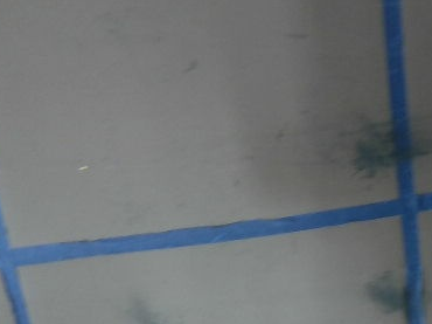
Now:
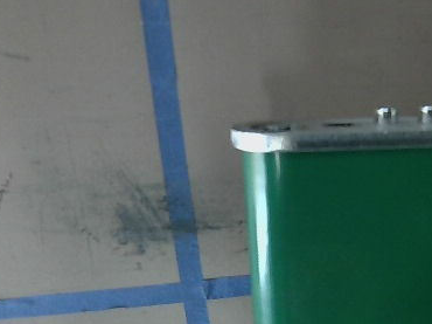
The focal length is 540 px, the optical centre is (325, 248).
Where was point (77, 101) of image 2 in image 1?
[334, 64]
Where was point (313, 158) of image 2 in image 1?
out of view
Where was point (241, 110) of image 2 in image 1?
out of view
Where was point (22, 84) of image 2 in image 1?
[299, 55]
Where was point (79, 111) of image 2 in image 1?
[336, 71]
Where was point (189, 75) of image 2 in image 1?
[411, 39]
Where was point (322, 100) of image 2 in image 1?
out of view
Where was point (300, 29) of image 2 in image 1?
out of view
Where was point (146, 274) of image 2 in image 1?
[375, 193]
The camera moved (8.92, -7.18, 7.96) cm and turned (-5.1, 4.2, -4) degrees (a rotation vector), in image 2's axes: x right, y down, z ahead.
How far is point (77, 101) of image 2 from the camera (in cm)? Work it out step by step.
In image 1: (334, 64)
Lens distortion: small
Without the rotation = (334, 64) rotated by (5.1, -4.2, 4) degrees = (309, 8)
Shift in x = 309 − 77 = 232 px
Pixels from centre = 309 − 325 = -16 px
Depth = (focal length × move right − pixels from centre × move ahead) / shift = (540 × 8.92 − (-16) × 7.96) / 232 = (4816.8 − (-127.36)) / 232 = 4944.16 / 232 = 21.3 cm
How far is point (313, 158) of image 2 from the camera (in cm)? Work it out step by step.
In image 1: out of view, so can't triangulate
Estimated depth ≈ 16.1 cm
